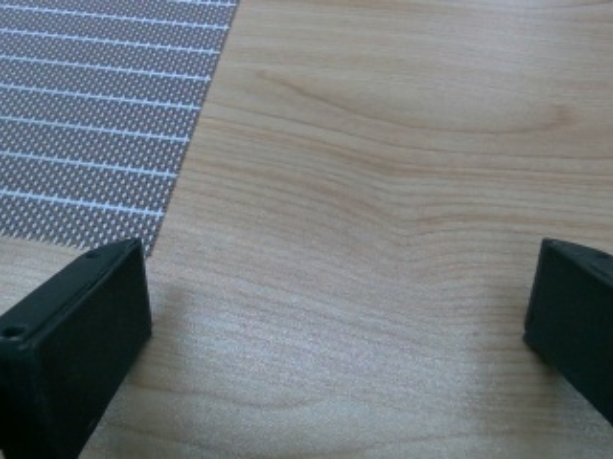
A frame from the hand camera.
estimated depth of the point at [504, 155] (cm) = 12.2
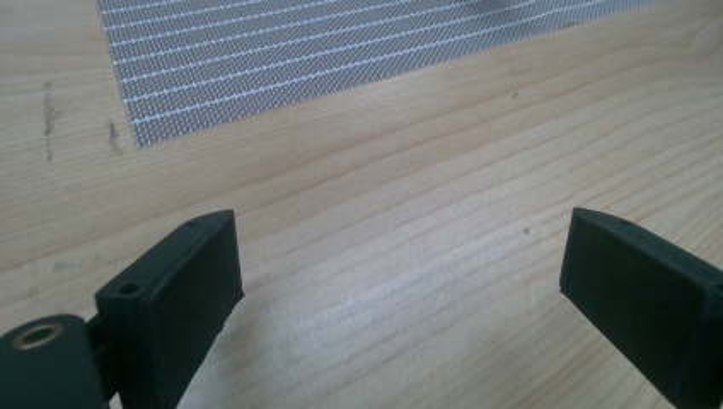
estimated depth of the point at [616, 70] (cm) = 18.7
